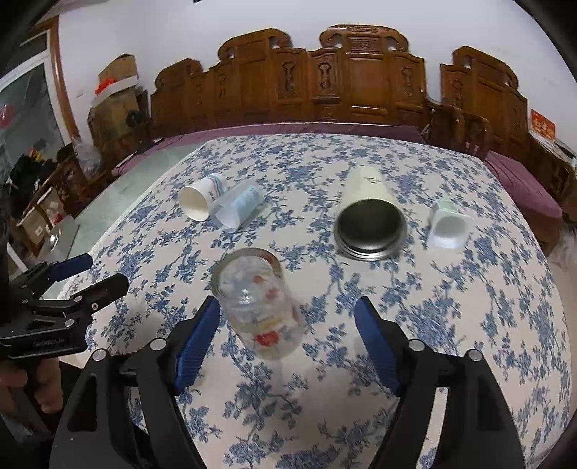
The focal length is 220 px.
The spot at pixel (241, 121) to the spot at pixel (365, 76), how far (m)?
0.856 metres.
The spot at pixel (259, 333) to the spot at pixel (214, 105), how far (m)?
1.644 metres.
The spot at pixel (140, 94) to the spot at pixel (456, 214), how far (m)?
2.432 metres.
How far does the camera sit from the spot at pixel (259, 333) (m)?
0.162 metres.
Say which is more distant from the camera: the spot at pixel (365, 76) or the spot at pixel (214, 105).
The spot at pixel (214, 105).
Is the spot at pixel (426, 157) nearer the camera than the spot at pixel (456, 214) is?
Nope.
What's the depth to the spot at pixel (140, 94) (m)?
1.409 metres.
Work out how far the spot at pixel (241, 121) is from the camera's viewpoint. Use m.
1.326 metres.
